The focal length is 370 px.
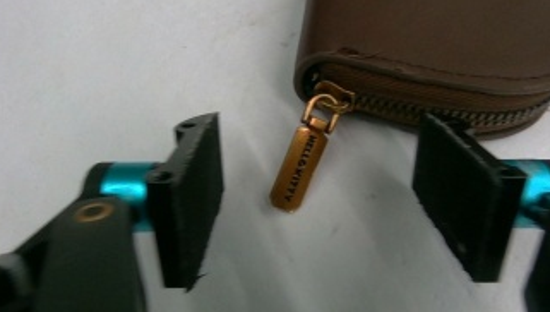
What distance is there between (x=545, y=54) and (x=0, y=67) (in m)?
0.168

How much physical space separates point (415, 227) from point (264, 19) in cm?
8.6

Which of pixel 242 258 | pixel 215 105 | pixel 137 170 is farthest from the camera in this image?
pixel 215 105

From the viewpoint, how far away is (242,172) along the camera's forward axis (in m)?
0.109

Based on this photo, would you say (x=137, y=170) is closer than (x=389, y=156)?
Yes

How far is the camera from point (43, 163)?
0.116 m

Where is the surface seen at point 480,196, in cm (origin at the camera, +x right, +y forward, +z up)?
(4.0, 7.1, -0.8)

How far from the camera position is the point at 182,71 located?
0.413ft

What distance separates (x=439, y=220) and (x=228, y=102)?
71mm

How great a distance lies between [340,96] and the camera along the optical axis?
0.104m

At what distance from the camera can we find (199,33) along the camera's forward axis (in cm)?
13.2

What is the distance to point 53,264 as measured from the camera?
5.4 cm

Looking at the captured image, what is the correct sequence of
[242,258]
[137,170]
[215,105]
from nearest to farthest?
1. [137,170]
2. [242,258]
3. [215,105]

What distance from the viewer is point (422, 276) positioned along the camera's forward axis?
93 mm

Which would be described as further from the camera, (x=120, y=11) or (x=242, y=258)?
(x=120, y=11)

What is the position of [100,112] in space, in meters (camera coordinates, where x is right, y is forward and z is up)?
(-0.056, 0.122, 0.014)

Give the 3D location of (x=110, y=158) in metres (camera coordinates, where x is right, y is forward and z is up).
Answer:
(-0.050, 0.114, -0.001)

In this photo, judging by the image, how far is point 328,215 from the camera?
4.01 inches

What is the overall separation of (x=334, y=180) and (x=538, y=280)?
0.053 m

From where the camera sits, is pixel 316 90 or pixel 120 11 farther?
pixel 120 11

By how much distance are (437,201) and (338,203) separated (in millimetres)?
27

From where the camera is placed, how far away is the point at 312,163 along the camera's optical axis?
10.4 centimetres

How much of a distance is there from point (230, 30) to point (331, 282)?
9.0 centimetres
